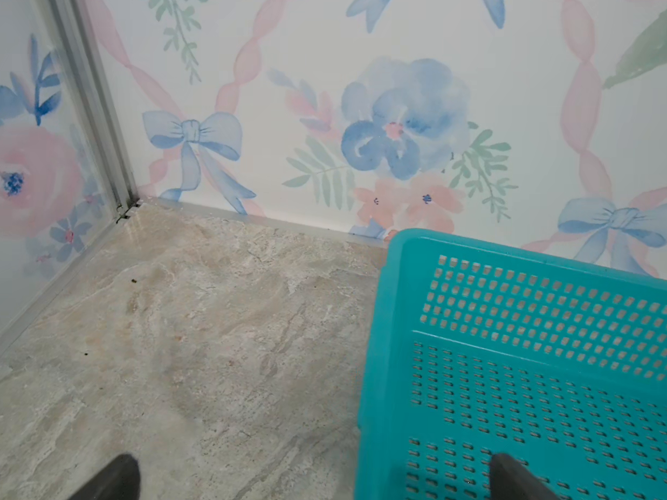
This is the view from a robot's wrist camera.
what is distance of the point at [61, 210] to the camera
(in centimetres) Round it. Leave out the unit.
45
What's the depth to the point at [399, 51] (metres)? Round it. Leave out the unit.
0.40
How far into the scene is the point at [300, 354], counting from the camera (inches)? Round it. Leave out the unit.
14
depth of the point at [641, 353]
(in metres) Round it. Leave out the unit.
0.36
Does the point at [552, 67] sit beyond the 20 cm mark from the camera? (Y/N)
Y
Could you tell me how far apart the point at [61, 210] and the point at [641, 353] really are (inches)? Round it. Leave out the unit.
26
